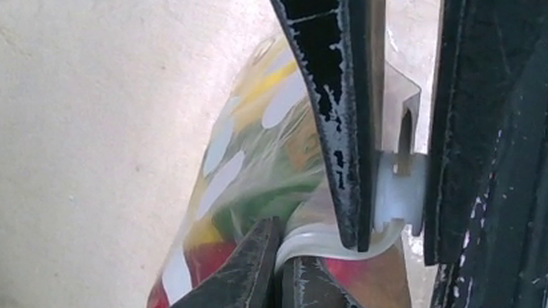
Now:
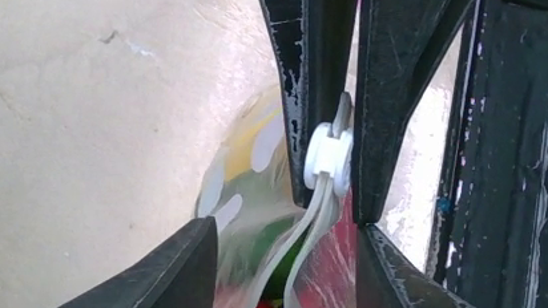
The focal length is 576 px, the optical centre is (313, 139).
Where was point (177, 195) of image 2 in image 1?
[186, 138]
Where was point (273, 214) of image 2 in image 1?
moved
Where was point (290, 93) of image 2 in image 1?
moved
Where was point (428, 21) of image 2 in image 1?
moved
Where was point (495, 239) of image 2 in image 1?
[522, 190]
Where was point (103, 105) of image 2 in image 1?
[107, 40]
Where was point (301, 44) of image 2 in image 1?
moved
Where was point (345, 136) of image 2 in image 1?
moved
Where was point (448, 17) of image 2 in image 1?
moved
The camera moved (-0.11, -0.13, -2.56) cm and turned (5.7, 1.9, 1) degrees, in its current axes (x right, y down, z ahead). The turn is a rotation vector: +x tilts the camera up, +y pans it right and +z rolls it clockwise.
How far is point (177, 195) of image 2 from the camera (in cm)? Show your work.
Same point in image 1: (186, 138)
Lens distortion: small
With the camera's turn undone = (186, 138) rotated by (-5.7, -1.9, -1) degrees = (166, 198)
Shift in x = 166 - 177 = -11 px
Pixels from centre = 166 - 313 = -147 px
Depth = (focal length × move right - pixels from centre × move ahead) / shift = (576 × (-0.11) - (-147) × (-2.56)) / (-11) = (-63.36 - 376.32) / (-11) = -439.68 / (-11) = 40.0 cm
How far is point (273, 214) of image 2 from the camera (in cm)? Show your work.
Same point in image 1: it moved, so can't triangulate
Depth ≈ 16.9 cm
